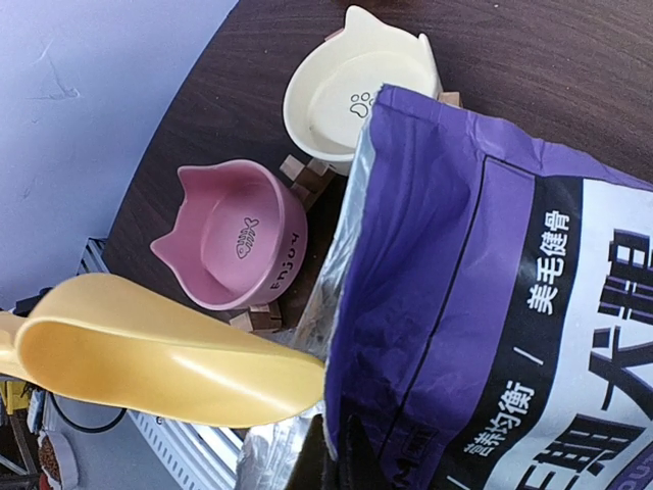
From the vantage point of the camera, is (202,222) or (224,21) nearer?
(202,222)

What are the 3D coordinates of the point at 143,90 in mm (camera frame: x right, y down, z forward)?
(-293, -237, 450)

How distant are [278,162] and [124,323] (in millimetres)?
265

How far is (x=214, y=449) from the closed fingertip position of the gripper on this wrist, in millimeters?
289

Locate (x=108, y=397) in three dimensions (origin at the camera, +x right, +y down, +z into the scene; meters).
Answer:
(-0.095, 0.066, 0.116)

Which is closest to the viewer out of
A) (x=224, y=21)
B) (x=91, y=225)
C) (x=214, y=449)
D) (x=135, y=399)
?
(x=135, y=399)

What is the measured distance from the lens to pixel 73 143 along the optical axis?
1.339 feet

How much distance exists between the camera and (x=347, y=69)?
10.96 inches

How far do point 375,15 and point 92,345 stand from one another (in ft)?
1.25

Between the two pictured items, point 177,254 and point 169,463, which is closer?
point 177,254

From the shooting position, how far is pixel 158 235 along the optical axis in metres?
0.40

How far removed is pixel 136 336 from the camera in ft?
0.28

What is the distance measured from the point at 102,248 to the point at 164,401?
479 millimetres

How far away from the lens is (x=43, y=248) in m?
0.44

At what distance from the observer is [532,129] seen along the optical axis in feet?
0.74

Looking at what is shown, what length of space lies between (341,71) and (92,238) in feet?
1.64

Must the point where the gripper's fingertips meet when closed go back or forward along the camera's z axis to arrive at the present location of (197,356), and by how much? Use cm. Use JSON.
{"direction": "forward", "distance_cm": 3.3}

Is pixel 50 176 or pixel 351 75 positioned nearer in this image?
pixel 351 75

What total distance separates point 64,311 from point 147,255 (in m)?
0.35

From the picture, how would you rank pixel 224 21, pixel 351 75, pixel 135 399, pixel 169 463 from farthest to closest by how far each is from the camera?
pixel 224 21 > pixel 169 463 > pixel 351 75 > pixel 135 399

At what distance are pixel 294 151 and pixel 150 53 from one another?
1.109 ft

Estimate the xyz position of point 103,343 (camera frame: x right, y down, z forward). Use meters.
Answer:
(-0.094, 0.041, 0.117)

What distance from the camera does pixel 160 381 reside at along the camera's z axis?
125 millimetres

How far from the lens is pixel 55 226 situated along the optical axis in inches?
17.39

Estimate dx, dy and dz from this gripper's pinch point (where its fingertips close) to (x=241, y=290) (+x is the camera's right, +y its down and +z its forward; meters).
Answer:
(-0.078, -0.014, 0.195)

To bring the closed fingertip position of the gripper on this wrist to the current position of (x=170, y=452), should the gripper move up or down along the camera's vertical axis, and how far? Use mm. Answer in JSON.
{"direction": "down", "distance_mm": 193}

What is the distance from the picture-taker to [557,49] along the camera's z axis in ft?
0.73
